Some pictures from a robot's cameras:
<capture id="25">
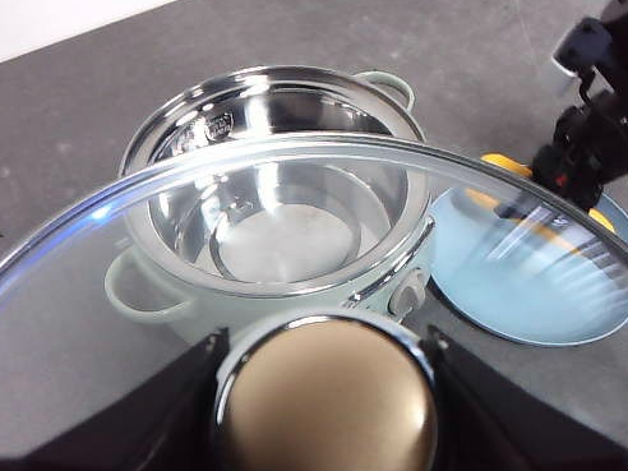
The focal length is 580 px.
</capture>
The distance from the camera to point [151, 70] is 728 mm.
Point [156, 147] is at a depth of 471 mm.
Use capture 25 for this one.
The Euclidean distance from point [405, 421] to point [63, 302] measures 501 mm.
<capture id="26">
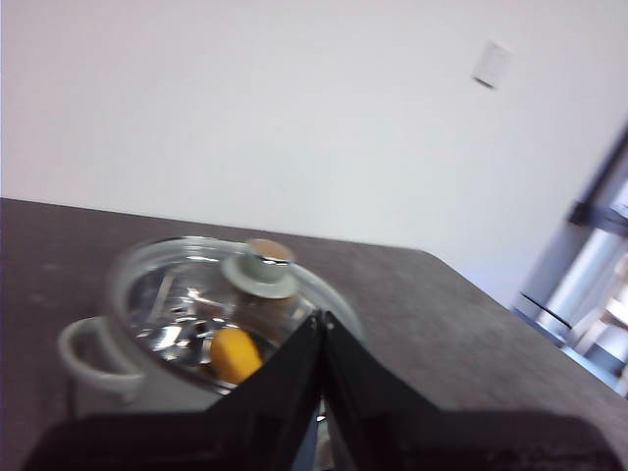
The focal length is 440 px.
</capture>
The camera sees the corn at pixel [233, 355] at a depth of 423 mm.
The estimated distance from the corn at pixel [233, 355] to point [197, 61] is 524 mm.
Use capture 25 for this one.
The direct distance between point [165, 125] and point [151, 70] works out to 286 mm.
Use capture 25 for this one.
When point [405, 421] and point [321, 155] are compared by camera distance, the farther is point [321, 155].
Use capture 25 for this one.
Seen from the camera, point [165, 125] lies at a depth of 479 mm.
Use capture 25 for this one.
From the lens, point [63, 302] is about 535 mm away.
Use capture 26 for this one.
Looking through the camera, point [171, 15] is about 686 mm away.
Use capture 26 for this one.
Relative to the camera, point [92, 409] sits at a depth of 338 mm.
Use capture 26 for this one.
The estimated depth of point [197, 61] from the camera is 738 mm.
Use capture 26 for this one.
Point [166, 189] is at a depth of 822 mm.
